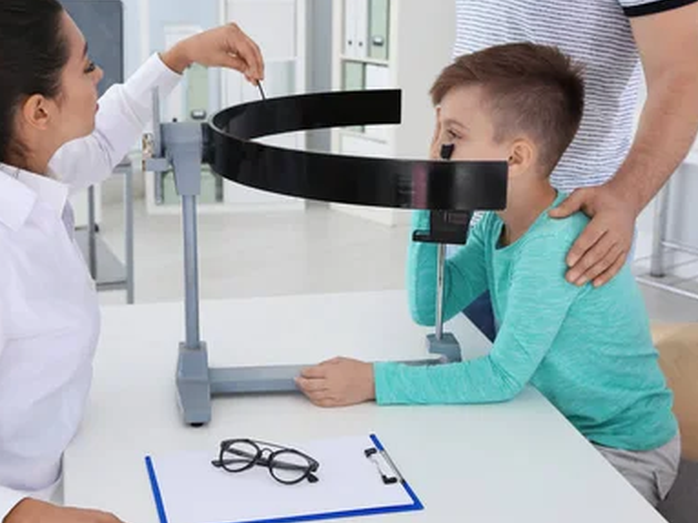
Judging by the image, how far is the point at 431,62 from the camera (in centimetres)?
527

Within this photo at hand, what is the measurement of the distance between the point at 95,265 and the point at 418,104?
2.07m

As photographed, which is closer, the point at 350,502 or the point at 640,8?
the point at 350,502

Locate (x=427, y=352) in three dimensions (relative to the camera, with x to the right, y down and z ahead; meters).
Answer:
(0.11, 0.13, 1.79)

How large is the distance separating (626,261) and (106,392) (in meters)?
0.73

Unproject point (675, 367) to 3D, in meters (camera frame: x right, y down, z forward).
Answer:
(0.52, 0.17, 1.97)

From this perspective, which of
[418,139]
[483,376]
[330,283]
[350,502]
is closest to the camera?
[350,502]

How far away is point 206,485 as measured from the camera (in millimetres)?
1357

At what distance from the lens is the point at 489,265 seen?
1.87 meters

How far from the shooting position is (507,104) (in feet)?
5.41

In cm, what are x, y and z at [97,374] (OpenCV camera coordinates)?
(-35, 16, 169)

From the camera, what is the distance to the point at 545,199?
171cm

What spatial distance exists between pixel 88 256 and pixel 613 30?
6.96ft

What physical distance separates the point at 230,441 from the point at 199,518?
16cm

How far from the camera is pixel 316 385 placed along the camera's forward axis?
1589 millimetres

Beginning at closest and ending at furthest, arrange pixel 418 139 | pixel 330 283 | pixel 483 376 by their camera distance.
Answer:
pixel 483 376
pixel 330 283
pixel 418 139

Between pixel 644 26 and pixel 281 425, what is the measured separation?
0.85 meters

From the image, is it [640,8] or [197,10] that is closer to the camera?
[640,8]

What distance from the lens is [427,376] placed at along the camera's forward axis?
1600mm

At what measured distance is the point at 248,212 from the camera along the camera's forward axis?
216 inches

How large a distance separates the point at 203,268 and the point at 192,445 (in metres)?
3.14

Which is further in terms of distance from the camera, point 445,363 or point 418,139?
point 418,139

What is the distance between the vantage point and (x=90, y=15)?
3.62 metres
